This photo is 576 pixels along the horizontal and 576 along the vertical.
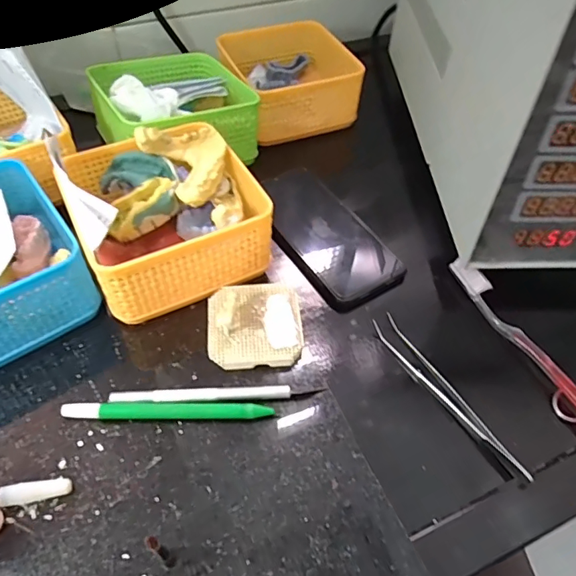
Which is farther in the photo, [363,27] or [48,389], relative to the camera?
[363,27]

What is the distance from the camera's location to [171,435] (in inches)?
11.84

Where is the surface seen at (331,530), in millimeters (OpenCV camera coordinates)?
(24, 136, 270)

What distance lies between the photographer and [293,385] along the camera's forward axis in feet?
1.062

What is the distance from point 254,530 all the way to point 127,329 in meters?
0.165

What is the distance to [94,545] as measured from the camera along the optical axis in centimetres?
26.1

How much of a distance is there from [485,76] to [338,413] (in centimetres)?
26.0

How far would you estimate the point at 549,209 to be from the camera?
35.4 centimetres

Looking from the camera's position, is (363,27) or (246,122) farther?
(363,27)

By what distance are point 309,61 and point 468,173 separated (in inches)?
11.83

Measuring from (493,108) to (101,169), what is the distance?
29.8cm

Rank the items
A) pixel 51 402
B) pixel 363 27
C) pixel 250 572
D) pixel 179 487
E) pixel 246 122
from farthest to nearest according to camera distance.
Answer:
pixel 363 27 → pixel 246 122 → pixel 51 402 → pixel 179 487 → pixel 250 572

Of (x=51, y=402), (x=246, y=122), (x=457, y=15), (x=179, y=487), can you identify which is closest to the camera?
(x=179, y=487)

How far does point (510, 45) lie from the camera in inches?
12.09

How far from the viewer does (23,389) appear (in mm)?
317

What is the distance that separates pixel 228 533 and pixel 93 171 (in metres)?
0.284

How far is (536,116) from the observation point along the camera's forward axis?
0.296m

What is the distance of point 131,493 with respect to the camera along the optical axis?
0.278 m

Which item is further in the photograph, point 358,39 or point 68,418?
point 358,39

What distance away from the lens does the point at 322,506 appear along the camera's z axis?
0.911 ft

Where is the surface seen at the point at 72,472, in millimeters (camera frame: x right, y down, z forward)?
(-128, 109, 284)

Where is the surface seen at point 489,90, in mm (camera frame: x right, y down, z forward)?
(142, -139, 337)

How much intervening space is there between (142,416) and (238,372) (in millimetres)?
67
